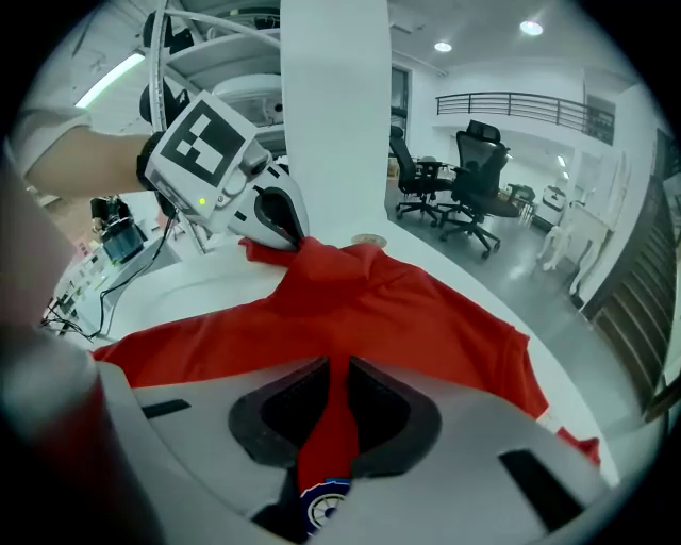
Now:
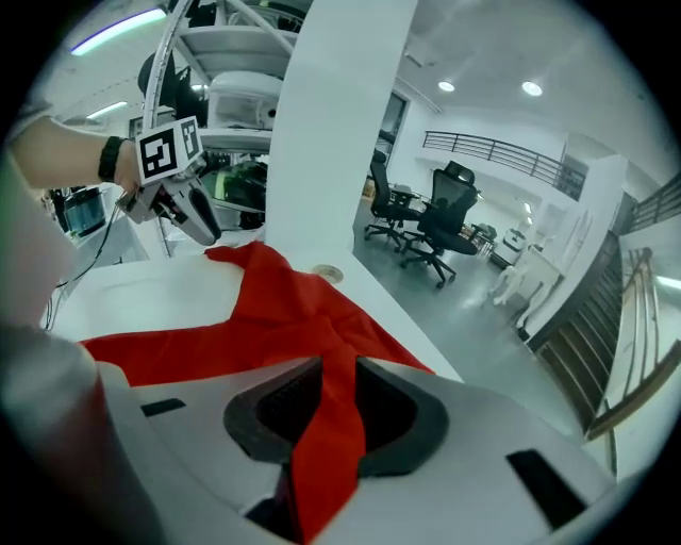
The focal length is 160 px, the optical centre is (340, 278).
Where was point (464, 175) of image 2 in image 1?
[488, 133]
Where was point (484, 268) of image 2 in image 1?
[528, 233]
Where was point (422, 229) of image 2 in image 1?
[457, 197]
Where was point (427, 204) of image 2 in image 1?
[456, 170]
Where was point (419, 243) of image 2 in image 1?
[456, 213]
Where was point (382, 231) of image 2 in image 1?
[415, 207]
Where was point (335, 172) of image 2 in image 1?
[357, 145]
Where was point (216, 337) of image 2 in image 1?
[261, 313]
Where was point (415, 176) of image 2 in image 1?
[436, 146]
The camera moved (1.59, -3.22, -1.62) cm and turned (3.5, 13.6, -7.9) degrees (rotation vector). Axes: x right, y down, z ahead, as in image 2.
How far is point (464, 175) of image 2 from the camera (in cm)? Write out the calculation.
Match in image 1: (488, 133)
Lens distortion: too large to triangulate
Depth ≈ 122.6 cm
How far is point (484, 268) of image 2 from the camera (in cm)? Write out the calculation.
Match in image 1: (528, 233)
Lens distortion: too large to triangulate
Depth ≈ 239.9 cm
